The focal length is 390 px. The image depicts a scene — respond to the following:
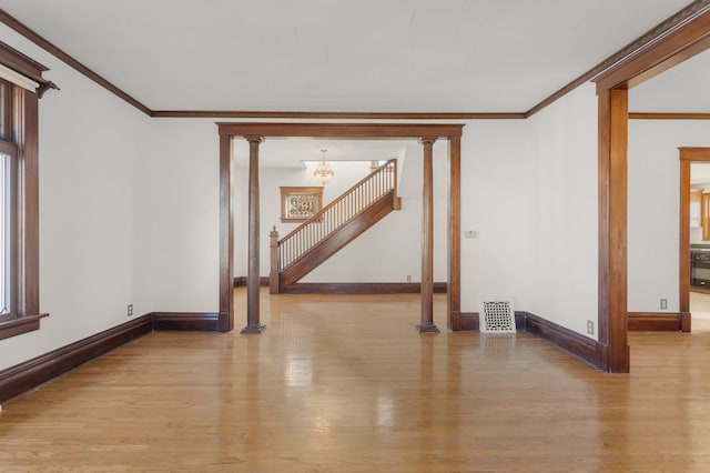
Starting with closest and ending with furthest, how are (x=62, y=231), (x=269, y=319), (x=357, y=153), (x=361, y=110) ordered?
(x=62, y=231), (x=361, y=110), (x=269, y=319), (x=357, y=153)

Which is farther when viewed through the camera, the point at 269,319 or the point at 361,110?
the point at 269,319

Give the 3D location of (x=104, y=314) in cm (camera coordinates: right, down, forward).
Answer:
(-265, 83, 414)

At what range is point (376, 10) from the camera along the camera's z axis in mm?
2758

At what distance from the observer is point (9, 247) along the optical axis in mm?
3010

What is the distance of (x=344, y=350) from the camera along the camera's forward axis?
14.0 ft

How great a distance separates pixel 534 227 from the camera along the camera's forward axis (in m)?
5.04

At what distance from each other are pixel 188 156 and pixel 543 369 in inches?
187

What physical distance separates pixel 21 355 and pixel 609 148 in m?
5.29

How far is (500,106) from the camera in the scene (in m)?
4.86

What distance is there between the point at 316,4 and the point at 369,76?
50.1 inches

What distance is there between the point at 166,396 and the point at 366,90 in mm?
3472

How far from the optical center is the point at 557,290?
14.8 feet

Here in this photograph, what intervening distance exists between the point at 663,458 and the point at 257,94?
15.0 ft

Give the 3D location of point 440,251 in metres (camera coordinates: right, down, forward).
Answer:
(1.96, 0.34, 8.95)

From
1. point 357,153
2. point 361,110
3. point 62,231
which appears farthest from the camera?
point 357,153

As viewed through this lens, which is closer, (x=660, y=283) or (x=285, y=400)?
(x=285, y=400)

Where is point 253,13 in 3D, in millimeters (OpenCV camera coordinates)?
(-724, -1587, 2795)

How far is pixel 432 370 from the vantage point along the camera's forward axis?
3629mm

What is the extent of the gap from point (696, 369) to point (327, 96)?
15.1 ft

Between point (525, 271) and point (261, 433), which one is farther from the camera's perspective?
point (525, 271)

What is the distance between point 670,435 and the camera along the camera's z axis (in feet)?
8.05

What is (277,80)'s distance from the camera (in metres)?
4.01
